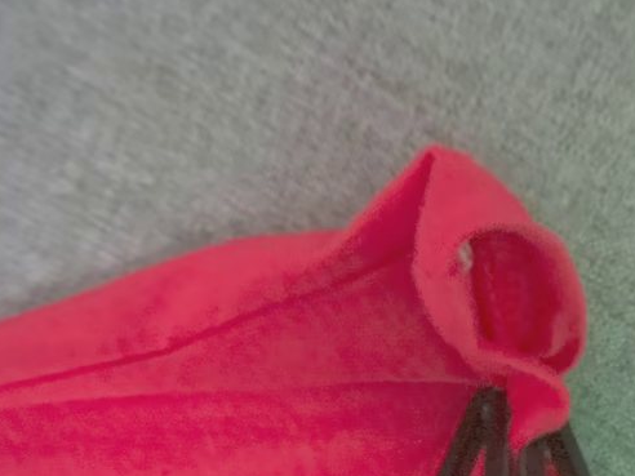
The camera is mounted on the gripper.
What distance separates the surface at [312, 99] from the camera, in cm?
7.8cm
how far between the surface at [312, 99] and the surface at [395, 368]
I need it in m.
0.035m
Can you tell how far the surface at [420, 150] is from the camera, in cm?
7.7cm
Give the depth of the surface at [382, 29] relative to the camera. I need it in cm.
7.5cm
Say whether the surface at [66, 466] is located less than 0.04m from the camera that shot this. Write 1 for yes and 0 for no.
0
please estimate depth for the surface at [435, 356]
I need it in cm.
8.1cm
